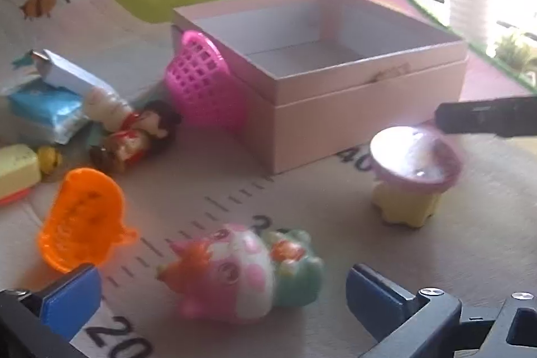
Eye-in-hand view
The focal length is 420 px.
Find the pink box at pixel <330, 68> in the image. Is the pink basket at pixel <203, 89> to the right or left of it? Left
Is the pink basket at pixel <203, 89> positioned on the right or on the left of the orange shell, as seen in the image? Right
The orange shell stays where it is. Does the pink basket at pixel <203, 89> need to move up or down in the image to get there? Down
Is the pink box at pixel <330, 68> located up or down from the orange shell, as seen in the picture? Up
